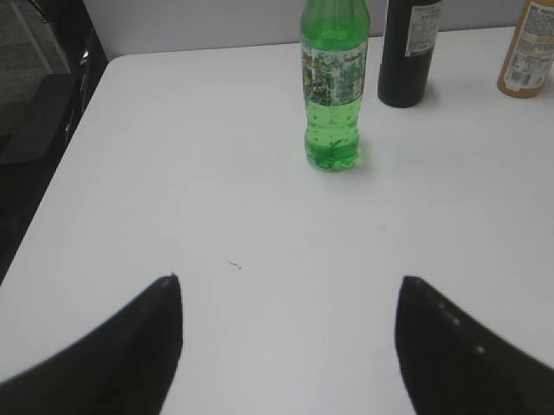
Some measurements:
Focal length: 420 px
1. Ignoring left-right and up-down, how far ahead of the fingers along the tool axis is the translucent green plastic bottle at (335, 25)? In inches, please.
Roughly 11.1 in ahead of the tips.
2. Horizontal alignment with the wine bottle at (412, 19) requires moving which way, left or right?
Pretty sure it's right.
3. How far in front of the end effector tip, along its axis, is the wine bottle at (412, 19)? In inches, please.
15.5 in or so.
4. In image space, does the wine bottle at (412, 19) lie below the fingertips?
No.
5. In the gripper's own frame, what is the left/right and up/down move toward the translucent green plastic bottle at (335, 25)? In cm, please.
Go 4.3 cm right and 8.1 cm up.
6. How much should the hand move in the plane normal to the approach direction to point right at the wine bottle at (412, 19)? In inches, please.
Go 5.4 in right and 3.5 in up.
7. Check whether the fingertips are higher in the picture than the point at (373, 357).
Yes.
